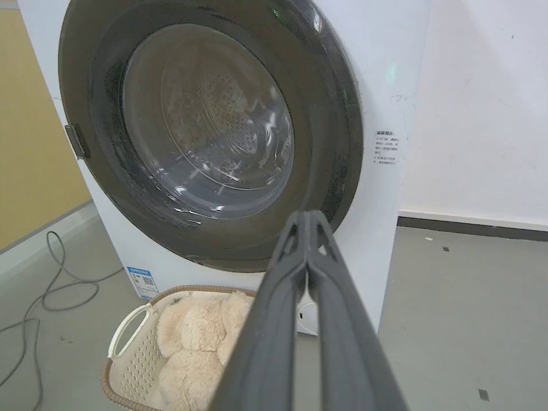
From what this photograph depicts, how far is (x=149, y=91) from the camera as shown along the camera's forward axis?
48.1 cm

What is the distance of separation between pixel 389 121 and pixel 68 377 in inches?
32.28

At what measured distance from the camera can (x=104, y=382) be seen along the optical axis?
0.452m

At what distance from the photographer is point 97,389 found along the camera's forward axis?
0.601m

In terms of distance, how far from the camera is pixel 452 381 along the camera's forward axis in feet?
1.713

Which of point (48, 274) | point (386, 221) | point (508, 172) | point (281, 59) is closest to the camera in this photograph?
point (281, 59)

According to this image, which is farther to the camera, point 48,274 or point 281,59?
point 48,274

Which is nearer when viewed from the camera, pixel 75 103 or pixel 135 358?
pixel 75 103

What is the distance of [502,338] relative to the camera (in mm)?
580

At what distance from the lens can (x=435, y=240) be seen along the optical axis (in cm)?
89.5

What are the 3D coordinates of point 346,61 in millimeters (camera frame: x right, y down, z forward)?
(83, -164, 309)

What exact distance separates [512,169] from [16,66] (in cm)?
153.7

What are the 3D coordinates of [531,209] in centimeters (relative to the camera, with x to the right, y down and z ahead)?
(80.1, 1.4, 77.9)

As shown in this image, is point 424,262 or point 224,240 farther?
point 424,262

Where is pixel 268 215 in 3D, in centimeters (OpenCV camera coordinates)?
(-0.8, 1.7, 47.3)

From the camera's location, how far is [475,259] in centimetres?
80.1

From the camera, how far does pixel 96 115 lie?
48.0 cm

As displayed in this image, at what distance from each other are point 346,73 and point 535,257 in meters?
0.918

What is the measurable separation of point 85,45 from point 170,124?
16.1 cm

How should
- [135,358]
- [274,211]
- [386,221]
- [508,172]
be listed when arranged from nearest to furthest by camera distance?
[386,221] < [274,211] < [135,358] < [508,172]

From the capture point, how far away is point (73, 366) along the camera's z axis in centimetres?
65.3

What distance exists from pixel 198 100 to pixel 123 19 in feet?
0.473

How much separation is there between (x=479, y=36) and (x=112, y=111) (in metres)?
0.829
